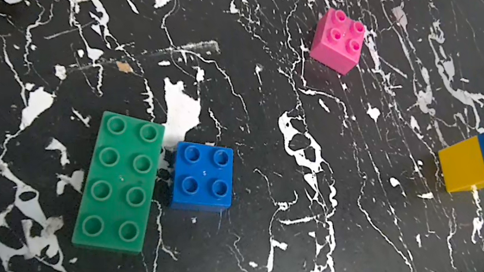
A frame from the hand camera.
Seen from the camera, does reaching the green brick near (118,182) from its right put the hand between the dark blue brick near (203,177) and the green brick near (118,182)?
[A] yes
[B] no
-> A
For someone being photographed and looking back at this camera, is the green brick near (118,182) on their right or left?
[A] left
[B] right
-> B
